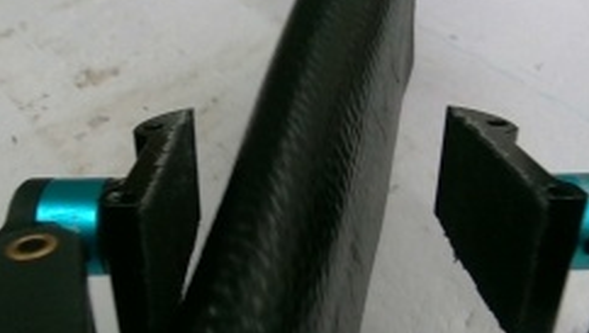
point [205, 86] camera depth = 23 centimetres
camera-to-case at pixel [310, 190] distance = 9 centimetres
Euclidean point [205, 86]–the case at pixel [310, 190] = 16 centimetres
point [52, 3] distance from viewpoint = 29 centimetres
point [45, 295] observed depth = 6 centimetres
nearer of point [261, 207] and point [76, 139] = Point [261, 207]
